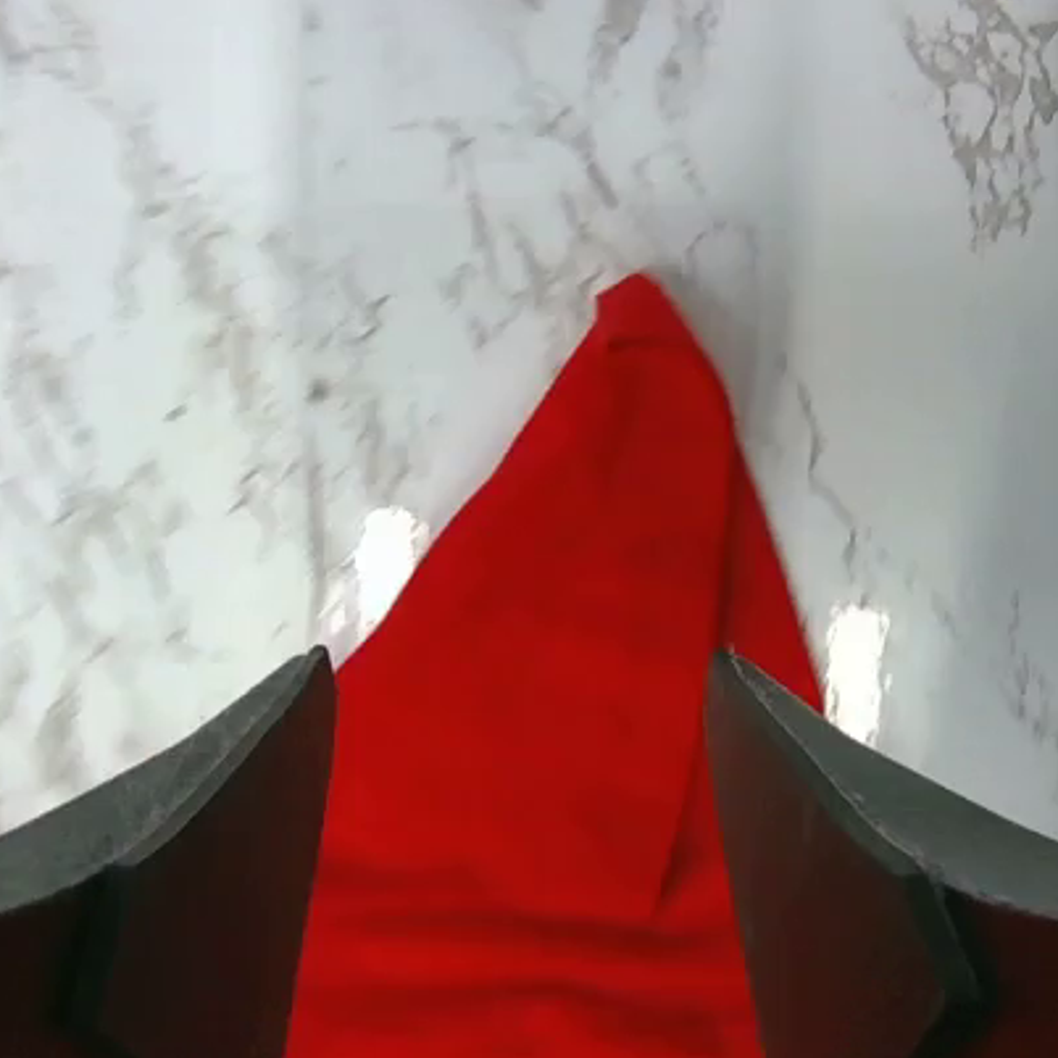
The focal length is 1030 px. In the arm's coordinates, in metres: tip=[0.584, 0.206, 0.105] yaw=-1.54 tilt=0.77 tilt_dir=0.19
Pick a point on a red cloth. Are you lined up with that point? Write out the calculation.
Red cloth: at (525, 996)
Going straight down, the gripper lands at: (579, 588)
Gap right in the picture ≈ -0.014 m
Gap up in the picture ≈ -0.104 m
Picture right, in the arm's axes = (cos(yaw), sin(yaw)) = (cos(-1.54), sin(-1.54)) = (0.031, -1.000)
Picture up, in the arm's axes = (-sin(yaw), cos(yaw)) = (1.000, 0.031)
Move = gap right × picture right + gap up × picture up = -0.014 × (0.031, -1.000) + (-0.104) × (1.000, 0.031) = (-0.104, 0.011) m
Goal = tip + move = (0.584, 0.206) + (-0.104, 0.011) = (0.480, 0.217) m
Length of the move = √((-0.104)² + 0.011²) = 0.105 m
Lined up (within 0.02 m)? 0.105 ≥ 0.02, so no
